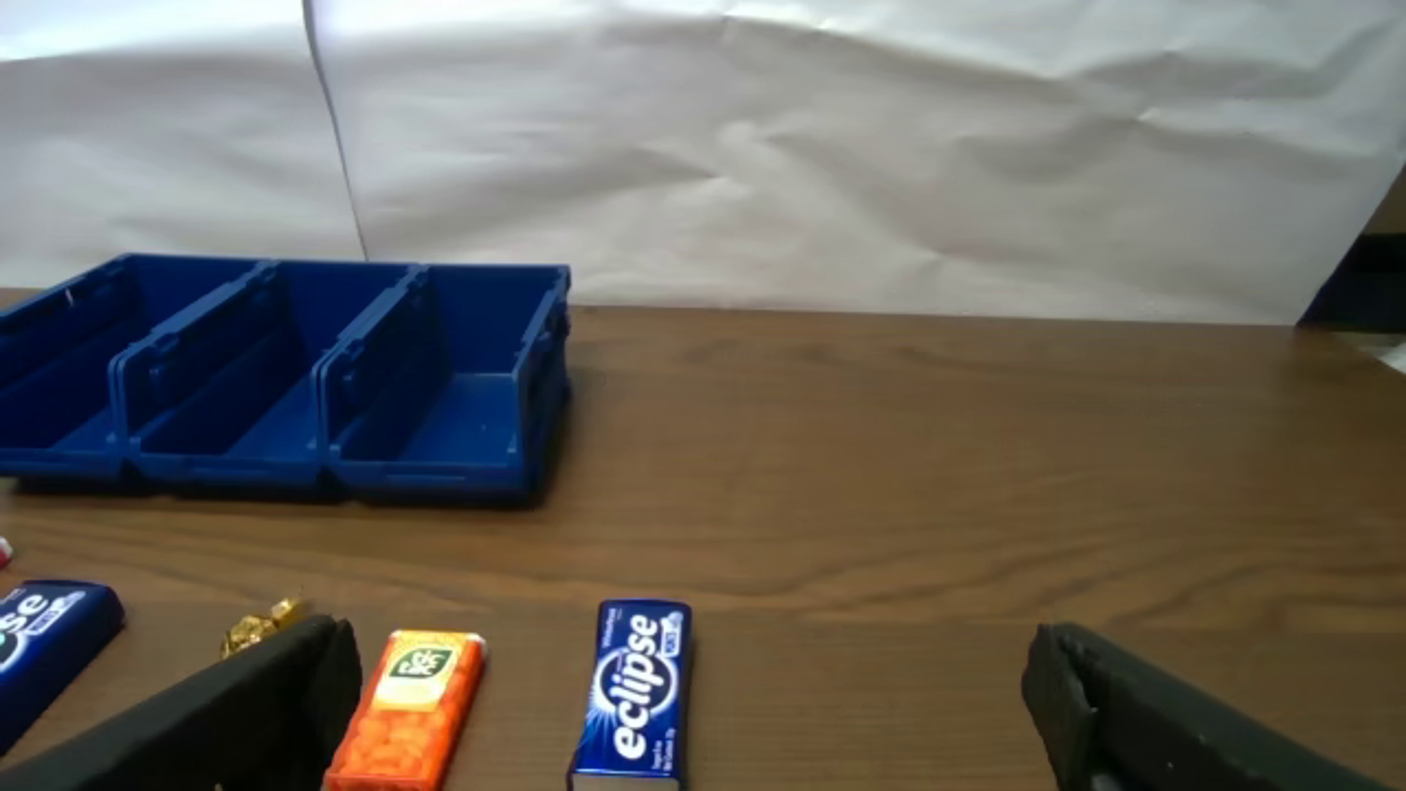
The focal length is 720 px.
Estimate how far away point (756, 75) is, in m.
0.51
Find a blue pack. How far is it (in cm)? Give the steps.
Position in the image: (638, 706)
Endpoints: (589, 693), (683, 699)
Apparent span = √((683 - 589)² + (699 - 693)²) = 94 px
Actual span ≈ 3.3 cm
Distance = focal length × actual span / apparent span = 720 × 3.3 / 94 = 25.3 cm
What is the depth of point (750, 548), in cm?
35.9
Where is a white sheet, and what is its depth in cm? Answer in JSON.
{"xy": [1051, 157], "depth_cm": 54.2}
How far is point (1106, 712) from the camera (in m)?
0.08
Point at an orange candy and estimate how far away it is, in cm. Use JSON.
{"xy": [407, 721], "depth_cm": 25.2}
